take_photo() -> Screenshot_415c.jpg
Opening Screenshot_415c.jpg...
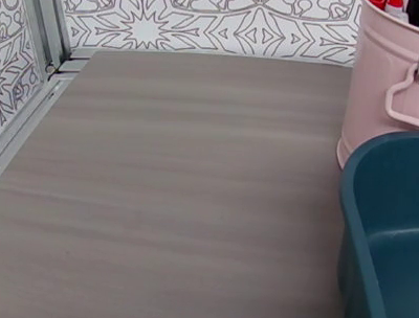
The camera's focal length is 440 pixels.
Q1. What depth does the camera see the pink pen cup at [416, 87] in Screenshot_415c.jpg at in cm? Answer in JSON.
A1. {"value_cm": 20.8}

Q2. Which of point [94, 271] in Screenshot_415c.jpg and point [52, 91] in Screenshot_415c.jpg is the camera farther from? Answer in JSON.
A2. {"value": "point [52, 91] in Screenshot_415c.jpg"}

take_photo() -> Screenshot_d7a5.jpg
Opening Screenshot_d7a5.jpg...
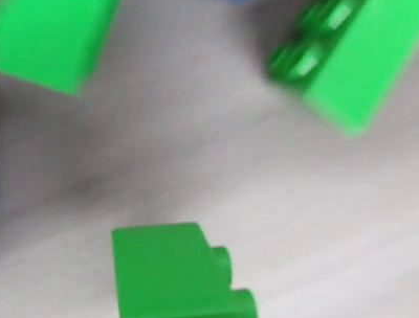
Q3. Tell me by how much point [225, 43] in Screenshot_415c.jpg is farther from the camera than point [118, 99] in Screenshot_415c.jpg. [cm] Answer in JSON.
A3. {"value_cm": 7.6}

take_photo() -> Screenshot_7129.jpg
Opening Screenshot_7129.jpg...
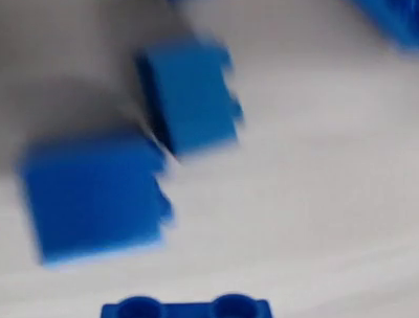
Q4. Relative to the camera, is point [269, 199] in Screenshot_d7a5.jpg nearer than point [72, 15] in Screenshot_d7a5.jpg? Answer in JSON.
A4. {"value": false}

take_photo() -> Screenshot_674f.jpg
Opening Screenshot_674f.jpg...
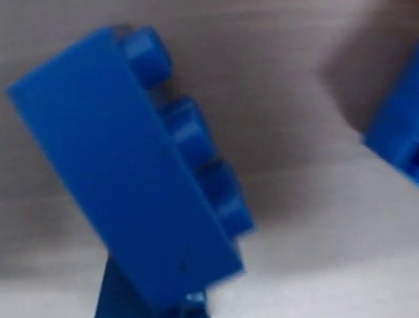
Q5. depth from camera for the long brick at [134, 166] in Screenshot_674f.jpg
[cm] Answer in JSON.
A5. {"value_cm": 6.7}

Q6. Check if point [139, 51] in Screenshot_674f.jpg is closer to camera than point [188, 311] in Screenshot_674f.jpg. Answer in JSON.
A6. {"value": true}

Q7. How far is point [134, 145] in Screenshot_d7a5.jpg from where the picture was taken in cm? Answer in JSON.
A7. {"value_cm": 12.9}

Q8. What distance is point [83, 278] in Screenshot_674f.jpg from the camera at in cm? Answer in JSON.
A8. {"value_cm": 10.7}

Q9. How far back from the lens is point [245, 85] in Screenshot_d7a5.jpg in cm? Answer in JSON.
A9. {"value_cm": 13.2}

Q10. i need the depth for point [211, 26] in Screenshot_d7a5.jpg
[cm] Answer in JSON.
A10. {"value_cm": 12.6}

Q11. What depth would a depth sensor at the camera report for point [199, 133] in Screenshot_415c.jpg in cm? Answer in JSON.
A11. {"value_cm": 32.4}

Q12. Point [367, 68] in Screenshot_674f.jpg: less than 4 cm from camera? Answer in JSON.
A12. {"value": false}

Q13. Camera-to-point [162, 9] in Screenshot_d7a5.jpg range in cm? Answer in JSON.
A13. {"value_cm": 12.2}

